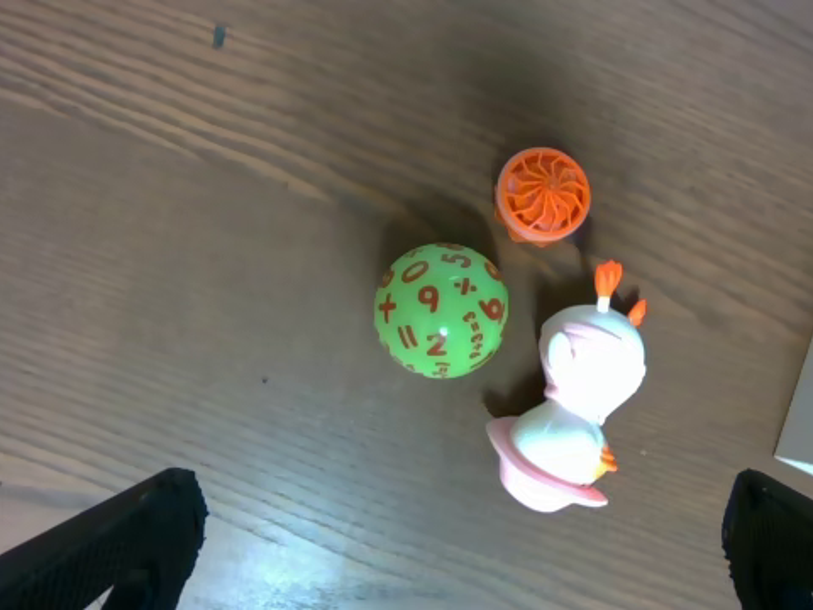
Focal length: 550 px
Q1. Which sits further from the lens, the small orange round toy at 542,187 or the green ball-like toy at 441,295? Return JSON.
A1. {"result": "small orange round toy"}

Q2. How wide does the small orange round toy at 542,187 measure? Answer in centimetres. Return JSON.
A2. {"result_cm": 5.2}

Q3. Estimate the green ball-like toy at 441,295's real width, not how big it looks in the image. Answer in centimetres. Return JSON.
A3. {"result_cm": 6.1}

